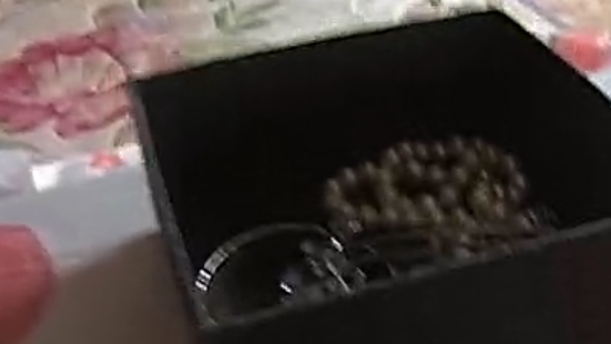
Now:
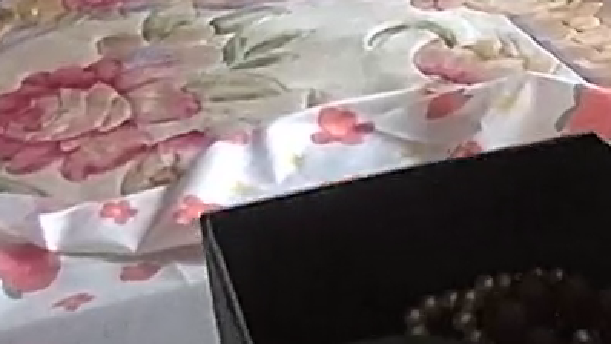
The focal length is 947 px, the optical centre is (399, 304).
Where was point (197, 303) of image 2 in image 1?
[136, 180]
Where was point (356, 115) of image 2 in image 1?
hidden
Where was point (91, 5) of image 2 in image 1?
out of view
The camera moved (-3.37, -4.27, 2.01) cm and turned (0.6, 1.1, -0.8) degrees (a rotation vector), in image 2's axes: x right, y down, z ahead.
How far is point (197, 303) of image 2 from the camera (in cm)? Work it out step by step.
Same point in image 1: (136, 180)
Lens distortion: too large to triangulate
Depth: about 31.9 cm
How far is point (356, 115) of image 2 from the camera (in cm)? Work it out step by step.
Same point in image 1: hidden, so can't triangulate
Depth: about 97.8 cm
